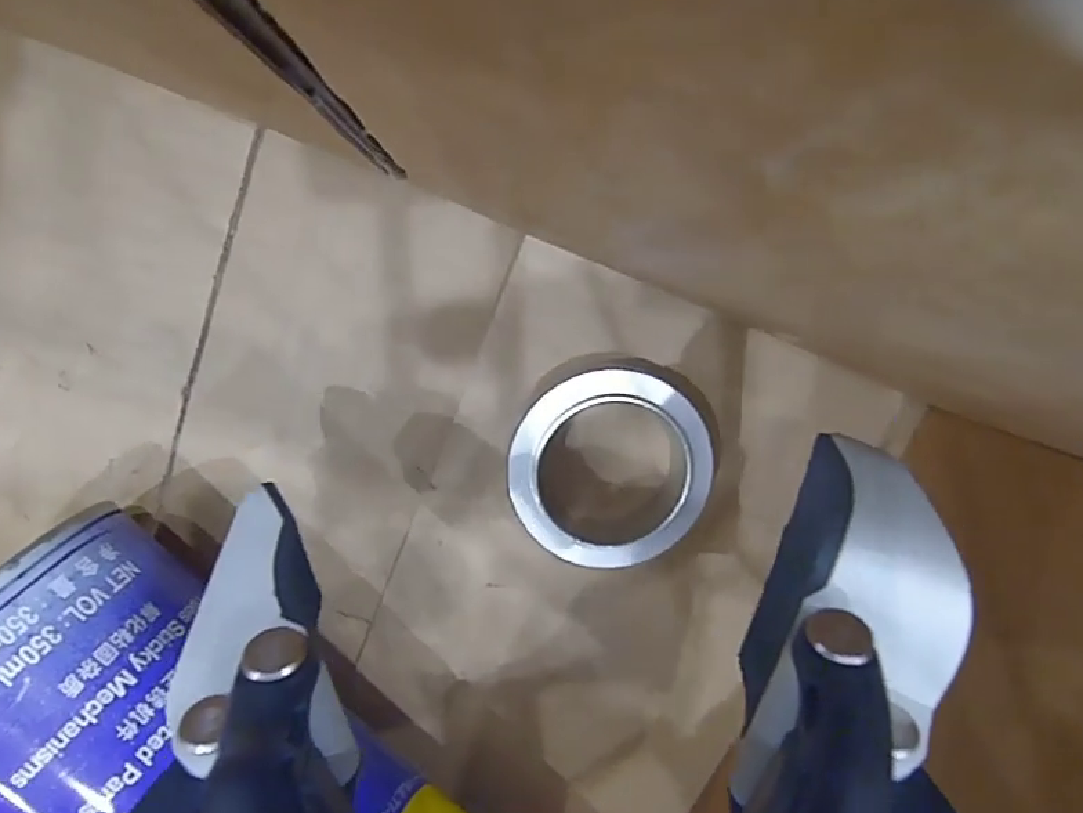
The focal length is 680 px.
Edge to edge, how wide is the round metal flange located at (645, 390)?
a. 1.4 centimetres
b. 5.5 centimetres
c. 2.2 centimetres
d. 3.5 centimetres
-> b
